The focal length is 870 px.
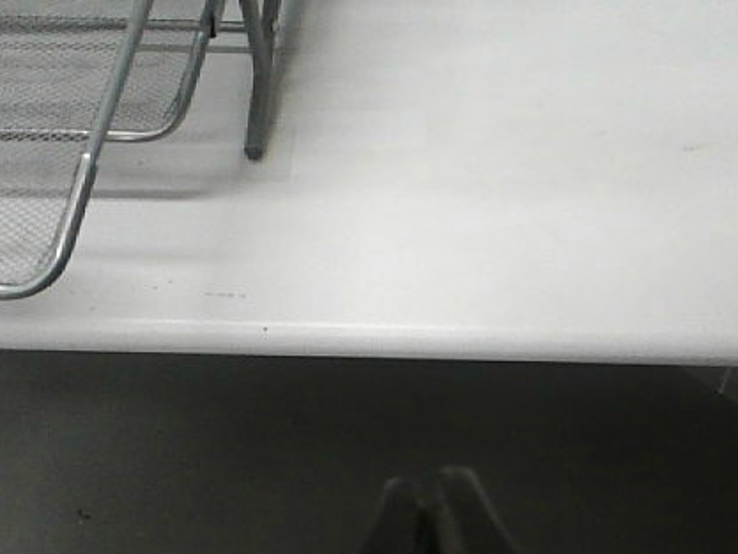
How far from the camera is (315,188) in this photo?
486mm

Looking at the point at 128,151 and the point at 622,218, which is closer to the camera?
the point at 622,218

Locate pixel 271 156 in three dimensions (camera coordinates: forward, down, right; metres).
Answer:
(0.501, -0.068, -0.055)

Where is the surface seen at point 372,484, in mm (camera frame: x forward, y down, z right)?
(1170, 280, 5)

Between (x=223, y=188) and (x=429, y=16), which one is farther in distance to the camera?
(x=429, y=16)

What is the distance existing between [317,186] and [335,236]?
3.6 cm

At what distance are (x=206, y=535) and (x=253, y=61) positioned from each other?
814 millimetres

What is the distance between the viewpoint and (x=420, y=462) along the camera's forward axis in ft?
3.854

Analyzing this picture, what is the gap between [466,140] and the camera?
496 millimetres

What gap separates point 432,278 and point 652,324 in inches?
4.38

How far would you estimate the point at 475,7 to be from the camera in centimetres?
55.7

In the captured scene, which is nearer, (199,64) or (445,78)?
(199,64)

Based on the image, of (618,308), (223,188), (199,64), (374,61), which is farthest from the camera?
(374,61)

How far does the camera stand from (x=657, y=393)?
115.9 centimetres

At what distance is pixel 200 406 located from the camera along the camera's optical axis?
118.0cm

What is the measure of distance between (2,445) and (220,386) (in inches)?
14.34

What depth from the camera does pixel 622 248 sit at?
1.455 ft

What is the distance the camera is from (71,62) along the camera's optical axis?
55.1 cm

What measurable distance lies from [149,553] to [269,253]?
82.9cm

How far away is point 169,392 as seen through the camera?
115.9 centimetres

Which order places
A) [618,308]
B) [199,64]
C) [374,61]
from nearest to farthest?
[618,308] < [199,64] < [374,61]

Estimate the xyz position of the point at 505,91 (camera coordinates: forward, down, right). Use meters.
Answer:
(0.514, -0.109, 0.080)

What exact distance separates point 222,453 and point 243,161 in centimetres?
79.9
